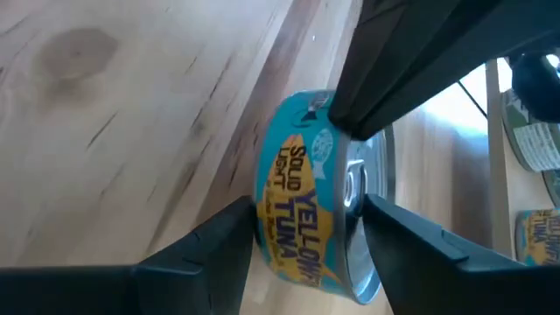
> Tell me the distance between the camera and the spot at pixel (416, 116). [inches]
9.9 inches.
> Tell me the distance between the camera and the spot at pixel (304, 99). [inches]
4.0 inches.
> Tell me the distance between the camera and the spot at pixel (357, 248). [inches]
4.0 inches.
